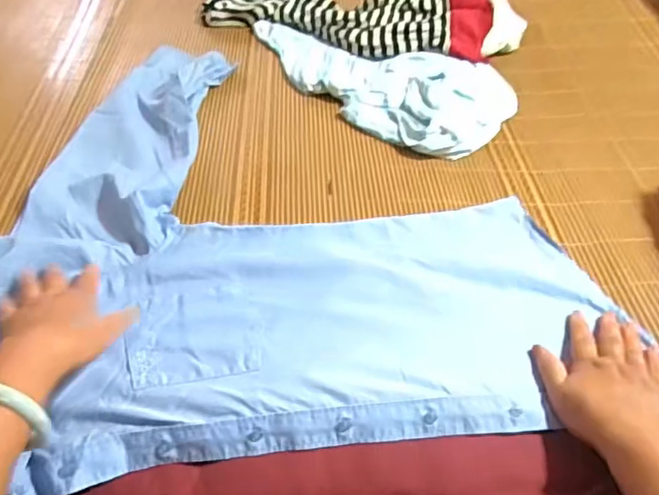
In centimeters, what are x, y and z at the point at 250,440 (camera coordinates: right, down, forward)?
(-7.1, 16.9, 46.9)

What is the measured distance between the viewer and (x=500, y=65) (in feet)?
3.262

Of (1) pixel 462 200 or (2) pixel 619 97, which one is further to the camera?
(2) pixel 619 97

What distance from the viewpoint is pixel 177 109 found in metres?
0.767

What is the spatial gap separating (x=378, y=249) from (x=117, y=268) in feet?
0.957

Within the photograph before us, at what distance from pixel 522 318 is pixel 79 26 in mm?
884

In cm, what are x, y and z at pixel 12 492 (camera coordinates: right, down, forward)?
(-25.7, 19.8, 40.7)

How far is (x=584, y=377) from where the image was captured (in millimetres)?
533

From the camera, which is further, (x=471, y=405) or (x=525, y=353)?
(x=525, y=353)

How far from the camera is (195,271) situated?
1.960 ft

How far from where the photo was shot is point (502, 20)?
101.9cm

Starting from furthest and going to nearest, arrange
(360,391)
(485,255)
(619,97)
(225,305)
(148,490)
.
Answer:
(619,97) > (485,255) > (225,305) > (360,391) > (148,490)

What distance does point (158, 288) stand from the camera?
1.902ft

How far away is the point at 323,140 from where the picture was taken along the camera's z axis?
31.46 inches

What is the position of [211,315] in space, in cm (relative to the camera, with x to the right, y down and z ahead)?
(-12.5, 7.2, 55.9)

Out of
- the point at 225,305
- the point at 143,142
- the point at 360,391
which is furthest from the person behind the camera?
the point at 143,142

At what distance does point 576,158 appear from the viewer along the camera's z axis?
0.829 metres

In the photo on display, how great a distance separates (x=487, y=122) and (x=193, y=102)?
0.433 metres

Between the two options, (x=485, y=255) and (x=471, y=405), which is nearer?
(x=471, y=405)

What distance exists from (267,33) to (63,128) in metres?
0.404

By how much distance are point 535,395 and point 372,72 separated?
22.53 inches

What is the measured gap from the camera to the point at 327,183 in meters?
0.737

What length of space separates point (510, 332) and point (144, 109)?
57.1 cm
